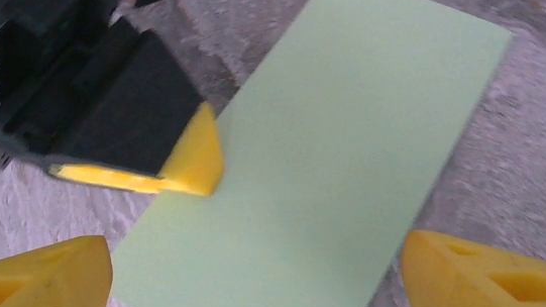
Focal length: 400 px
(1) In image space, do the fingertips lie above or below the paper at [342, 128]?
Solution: Below.
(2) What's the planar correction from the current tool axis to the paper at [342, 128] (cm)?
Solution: 4.4 cm to the right, 2.3 cm down.
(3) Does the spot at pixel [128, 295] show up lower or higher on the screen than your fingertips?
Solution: Lower.
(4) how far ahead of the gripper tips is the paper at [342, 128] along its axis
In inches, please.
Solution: 4.1 in.
